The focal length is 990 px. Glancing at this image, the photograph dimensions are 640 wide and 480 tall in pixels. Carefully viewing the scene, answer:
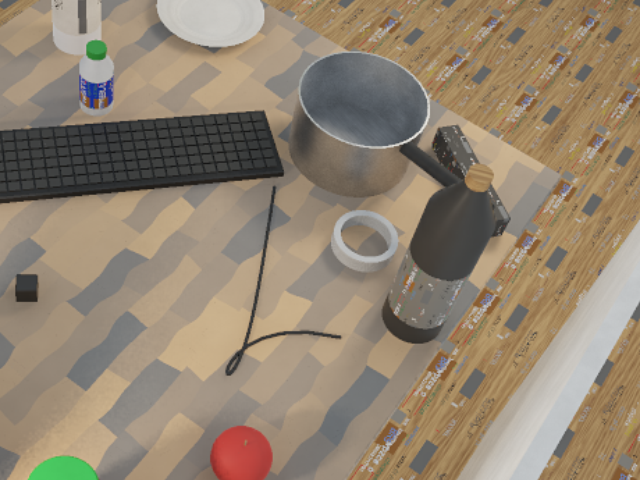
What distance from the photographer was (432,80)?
2835 millimetres

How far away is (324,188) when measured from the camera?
4.959 ft

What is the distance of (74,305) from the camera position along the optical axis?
4.300 feet

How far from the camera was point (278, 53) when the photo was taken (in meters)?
1.68

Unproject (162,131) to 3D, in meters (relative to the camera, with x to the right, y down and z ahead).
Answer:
(-0.240, -0.165, 1.503)

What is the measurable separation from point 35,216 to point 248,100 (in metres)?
0.41

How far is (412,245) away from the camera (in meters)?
1.26

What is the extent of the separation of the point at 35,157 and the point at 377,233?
0.52m

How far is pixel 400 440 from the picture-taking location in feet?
6.97

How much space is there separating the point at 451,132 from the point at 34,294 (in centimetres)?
69.4

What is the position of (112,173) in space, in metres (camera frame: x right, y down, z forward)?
(-0.304, -0.098, 1.437)

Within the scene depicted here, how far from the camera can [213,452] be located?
116.8 cm

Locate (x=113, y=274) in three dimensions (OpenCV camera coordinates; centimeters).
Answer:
(-28.5, 4.8, 135.1)

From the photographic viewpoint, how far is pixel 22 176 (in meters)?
1.40

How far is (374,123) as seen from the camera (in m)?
1.61
